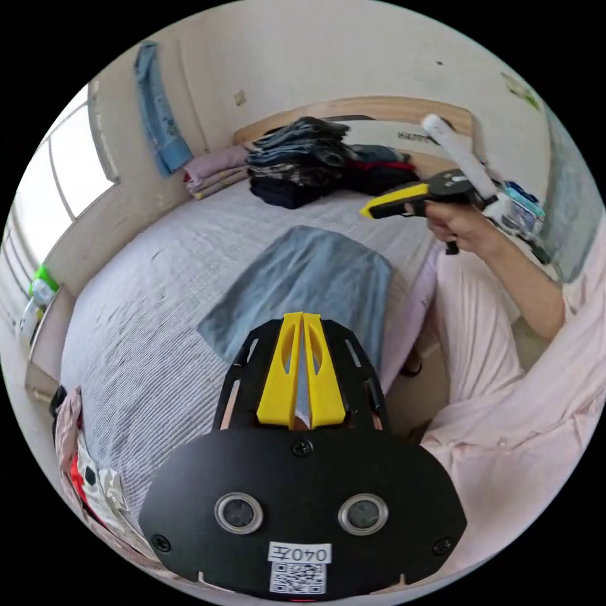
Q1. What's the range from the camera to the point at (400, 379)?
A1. Approximately 70.1 cm.

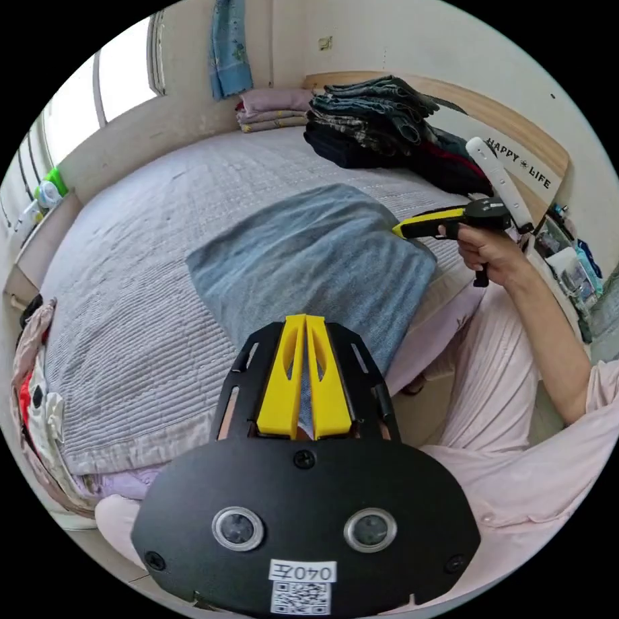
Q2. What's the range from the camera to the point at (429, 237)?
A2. Approximately 34.8 cm.

